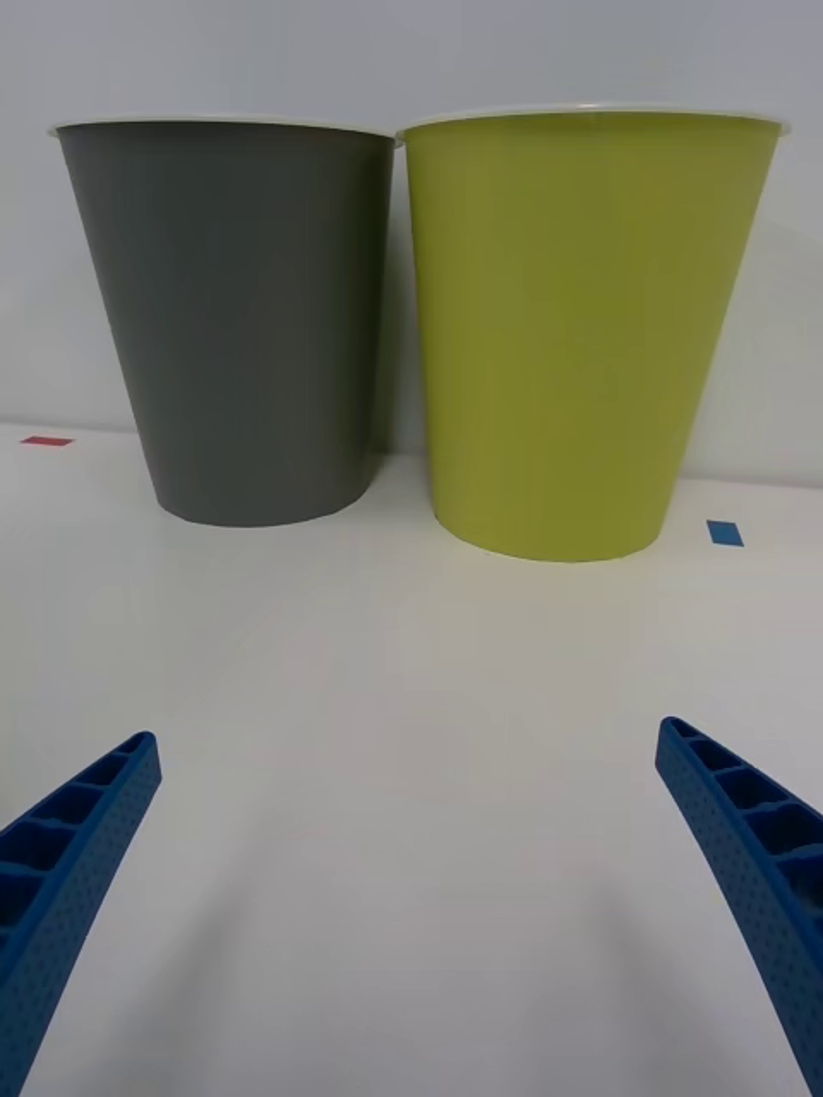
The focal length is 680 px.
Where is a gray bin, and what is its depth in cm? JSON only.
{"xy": [244, 302], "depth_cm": 36.8}
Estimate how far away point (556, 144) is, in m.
0.291
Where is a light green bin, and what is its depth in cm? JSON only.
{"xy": [573, 314], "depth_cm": 33.0}
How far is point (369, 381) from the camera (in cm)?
46.0
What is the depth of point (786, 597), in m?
0.370
